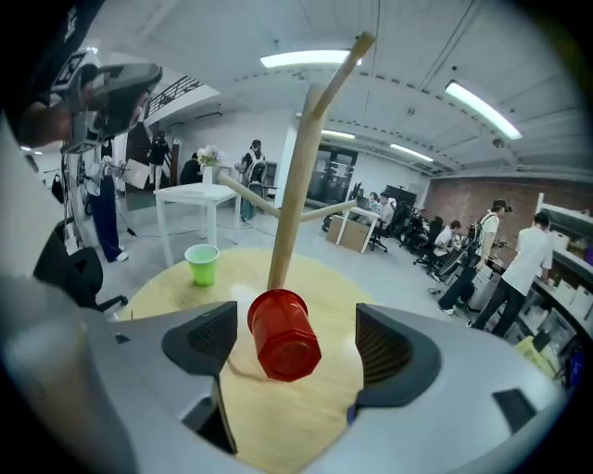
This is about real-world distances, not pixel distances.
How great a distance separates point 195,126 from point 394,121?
6.56m

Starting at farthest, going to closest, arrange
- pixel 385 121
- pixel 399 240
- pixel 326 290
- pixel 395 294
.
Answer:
pixel 399 240, pixel 385 121, pixel 395 294, pixel 326 290

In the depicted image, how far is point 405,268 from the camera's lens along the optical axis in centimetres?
233.7

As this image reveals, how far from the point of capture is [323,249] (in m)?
2.40

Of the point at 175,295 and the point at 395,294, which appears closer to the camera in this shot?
the point at 175,295

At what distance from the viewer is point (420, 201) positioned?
426.2 centimetres

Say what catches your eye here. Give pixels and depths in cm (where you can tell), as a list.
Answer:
- red cup (283, 335)
- tree trunk (295, 204): 13.1 cm

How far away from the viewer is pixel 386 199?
2.62m

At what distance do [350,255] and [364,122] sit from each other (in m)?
3.49

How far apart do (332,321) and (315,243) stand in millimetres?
2292

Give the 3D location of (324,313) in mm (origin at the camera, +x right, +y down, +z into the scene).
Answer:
(72, 181, 299)

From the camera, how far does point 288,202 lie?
0.13 m

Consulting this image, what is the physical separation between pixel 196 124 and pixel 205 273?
21.853ft

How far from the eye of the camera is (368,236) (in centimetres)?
238.7

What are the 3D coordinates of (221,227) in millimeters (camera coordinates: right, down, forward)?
(-1292, -155, 2356)

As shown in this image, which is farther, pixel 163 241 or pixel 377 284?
pixel 377 284

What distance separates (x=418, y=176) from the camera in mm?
4014

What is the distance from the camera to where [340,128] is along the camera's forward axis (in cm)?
345.8
